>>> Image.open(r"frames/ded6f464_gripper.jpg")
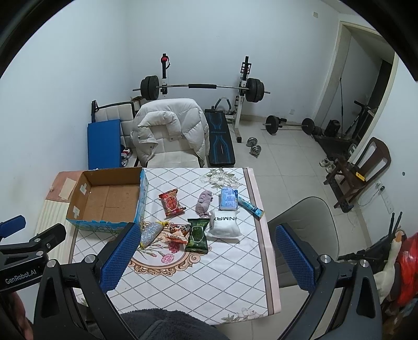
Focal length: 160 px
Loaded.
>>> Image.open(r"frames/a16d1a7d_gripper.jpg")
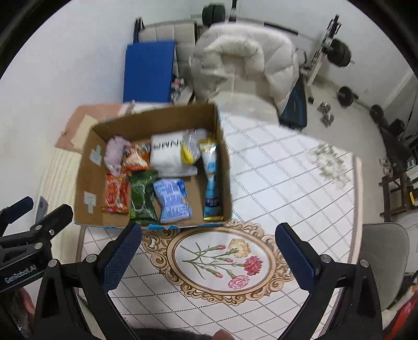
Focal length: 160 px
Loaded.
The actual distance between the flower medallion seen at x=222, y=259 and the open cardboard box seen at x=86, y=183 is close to 14.7 inches.
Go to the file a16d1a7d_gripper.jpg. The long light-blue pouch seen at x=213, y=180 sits 12.8 inches from the camera.
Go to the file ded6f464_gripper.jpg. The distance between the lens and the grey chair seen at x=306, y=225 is 23.7 inches.
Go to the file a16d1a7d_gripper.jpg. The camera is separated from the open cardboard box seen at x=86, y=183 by 12.5 inches.
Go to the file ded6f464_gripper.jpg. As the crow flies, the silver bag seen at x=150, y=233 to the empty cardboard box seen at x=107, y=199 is 11.4 inches.
